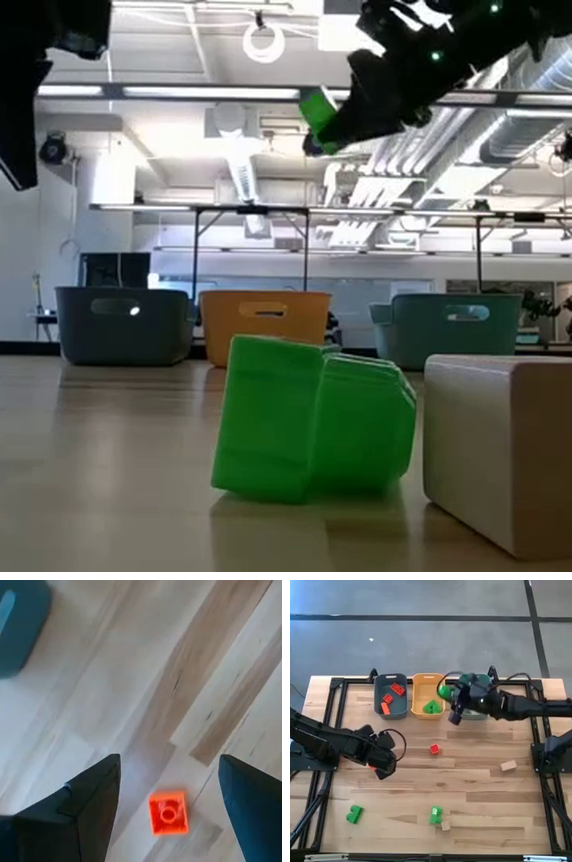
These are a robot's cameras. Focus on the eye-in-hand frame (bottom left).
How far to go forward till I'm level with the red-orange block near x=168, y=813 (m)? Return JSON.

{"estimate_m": 0.087}

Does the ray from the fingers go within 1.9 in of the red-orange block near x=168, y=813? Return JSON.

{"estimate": false}

